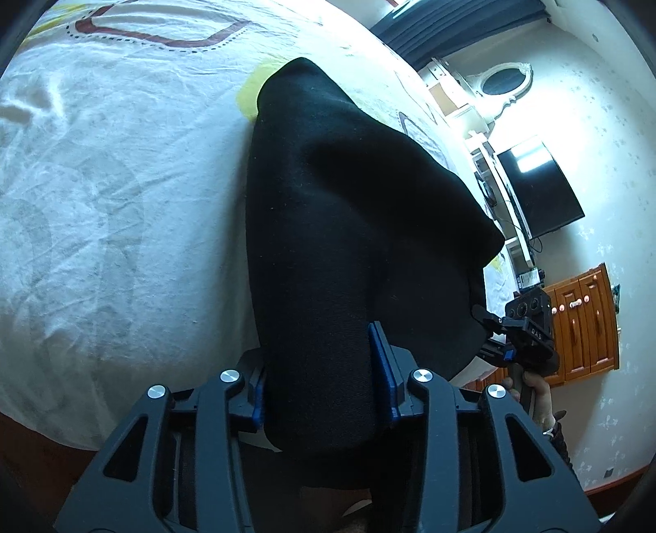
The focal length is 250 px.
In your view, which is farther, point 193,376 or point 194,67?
point 194,67

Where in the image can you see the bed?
(103, 185)

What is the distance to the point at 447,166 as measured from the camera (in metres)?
0.56

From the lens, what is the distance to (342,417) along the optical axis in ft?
0.26

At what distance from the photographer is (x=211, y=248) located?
0.13 meters

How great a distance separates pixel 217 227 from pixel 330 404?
10.7 cm

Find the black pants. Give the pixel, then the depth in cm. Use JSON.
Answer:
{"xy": [349, 230], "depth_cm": 12.0}

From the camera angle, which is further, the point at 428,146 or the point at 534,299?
the point at 428,146

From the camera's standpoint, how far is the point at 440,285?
21.0 cm

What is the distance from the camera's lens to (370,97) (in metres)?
0.38

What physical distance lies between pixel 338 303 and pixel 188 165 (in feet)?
0.39

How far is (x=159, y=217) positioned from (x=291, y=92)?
4.77 inches

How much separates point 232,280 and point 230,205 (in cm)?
4.6

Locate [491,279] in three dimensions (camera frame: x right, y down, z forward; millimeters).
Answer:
(389, 32, 507)

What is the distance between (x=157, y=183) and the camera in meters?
0.11

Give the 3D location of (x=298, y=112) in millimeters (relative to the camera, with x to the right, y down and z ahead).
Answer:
(-18, -96, 136)

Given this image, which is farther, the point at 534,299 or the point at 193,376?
the point at 534,299

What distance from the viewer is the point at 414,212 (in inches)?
7.73

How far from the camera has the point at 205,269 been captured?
120 mm
